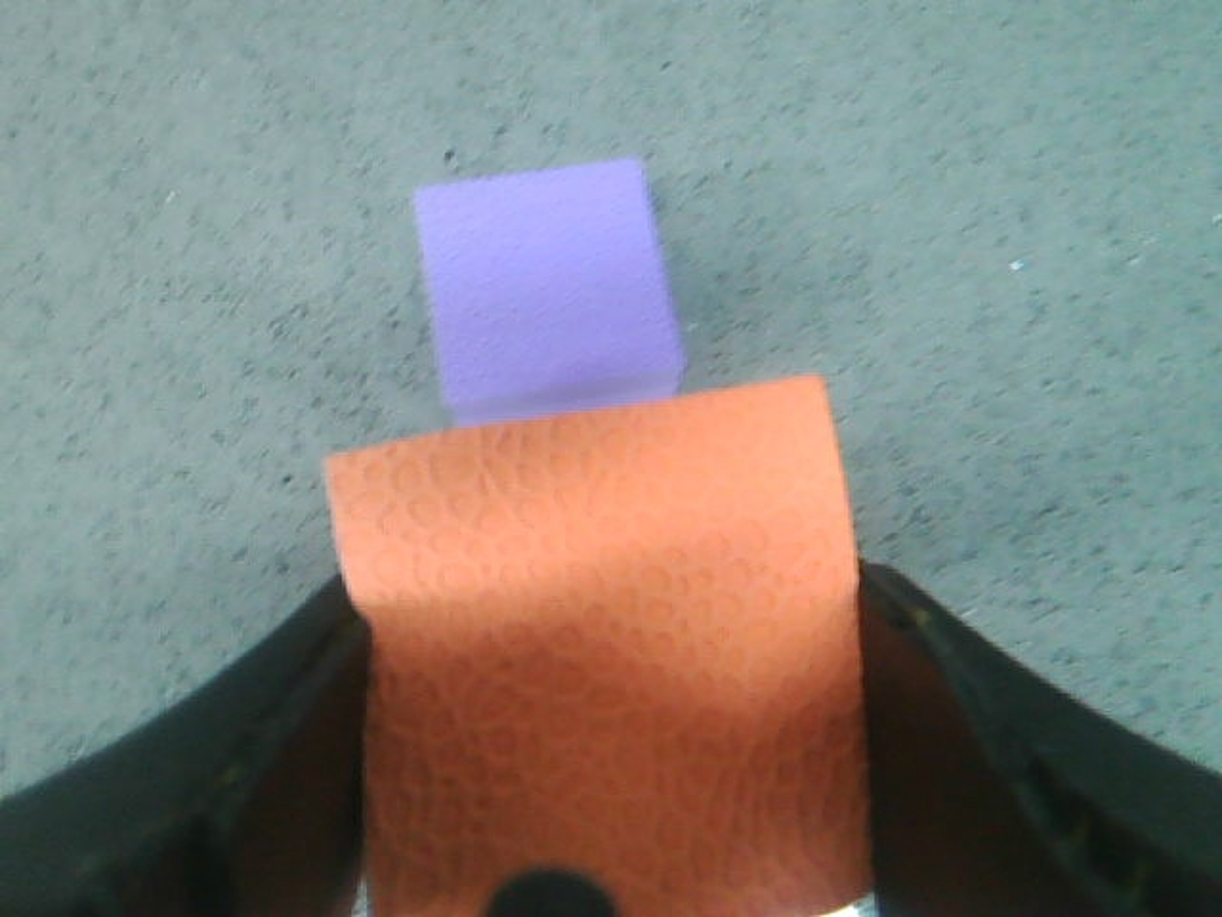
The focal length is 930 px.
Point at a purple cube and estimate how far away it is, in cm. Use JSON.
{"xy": [545, 272], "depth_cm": 23.4}
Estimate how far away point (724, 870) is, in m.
0.101
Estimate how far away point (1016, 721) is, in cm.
7.9
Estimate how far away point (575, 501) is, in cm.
10.4
